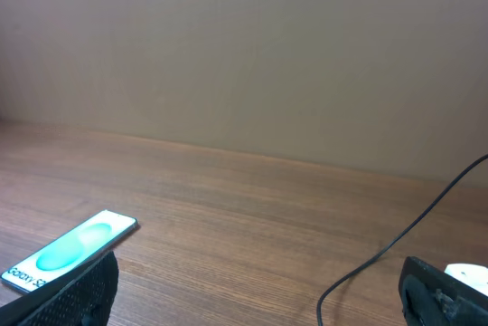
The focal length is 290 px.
Query: How far forward until the jaws are level with the phone?
Result: ~8.6 in
Query: what's the side-to-side gap from the fingers to the phone
Result: Left 8.7 in
